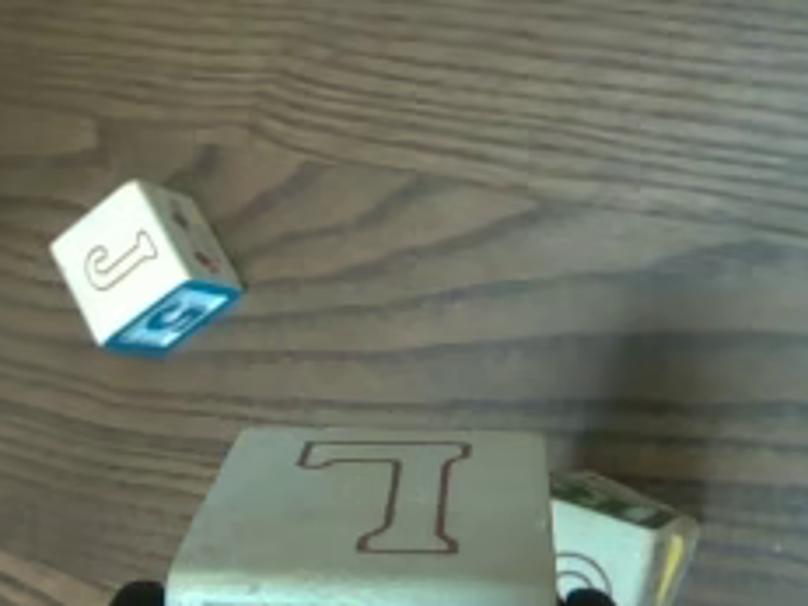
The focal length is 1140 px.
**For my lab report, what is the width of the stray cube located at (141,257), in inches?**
1.5 inches

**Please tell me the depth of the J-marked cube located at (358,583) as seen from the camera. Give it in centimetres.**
8.2 centimetres

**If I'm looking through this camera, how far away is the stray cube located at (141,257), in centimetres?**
27.3 centimetres

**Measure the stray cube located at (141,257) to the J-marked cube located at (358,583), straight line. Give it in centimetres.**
20.1 centimetres

